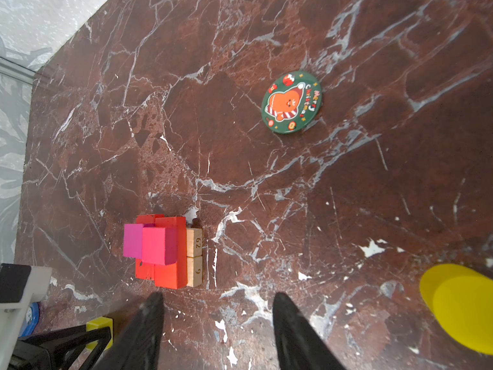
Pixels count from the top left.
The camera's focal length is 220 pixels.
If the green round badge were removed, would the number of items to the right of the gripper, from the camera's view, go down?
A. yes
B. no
A
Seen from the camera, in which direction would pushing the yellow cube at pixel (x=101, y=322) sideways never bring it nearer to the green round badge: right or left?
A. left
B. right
A
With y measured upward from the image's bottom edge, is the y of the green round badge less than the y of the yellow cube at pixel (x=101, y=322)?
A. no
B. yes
A
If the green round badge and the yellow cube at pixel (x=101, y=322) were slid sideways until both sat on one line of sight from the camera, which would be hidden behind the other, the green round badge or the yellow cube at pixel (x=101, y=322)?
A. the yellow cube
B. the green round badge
A
